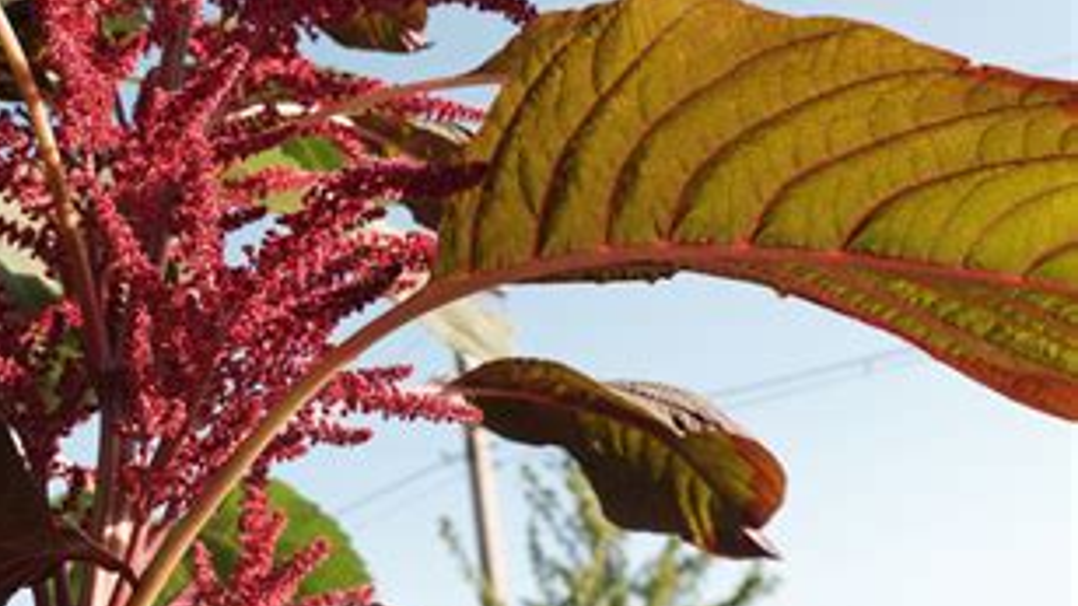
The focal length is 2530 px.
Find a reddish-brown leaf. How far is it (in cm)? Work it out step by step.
Pixel: (642, 450)
Opposite edges: (467, 373), (771, 516)
Apparent size = √((771 - 467)² + (516 - 373)²) = 336 px
Actual size ≈ 9.5 cm
Depth = focal length × actual size / apparent size = 2530 × 9.5 / 336 = 71.5 cm
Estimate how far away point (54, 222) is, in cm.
63.7
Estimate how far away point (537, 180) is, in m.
0.633
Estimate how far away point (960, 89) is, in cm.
58.4
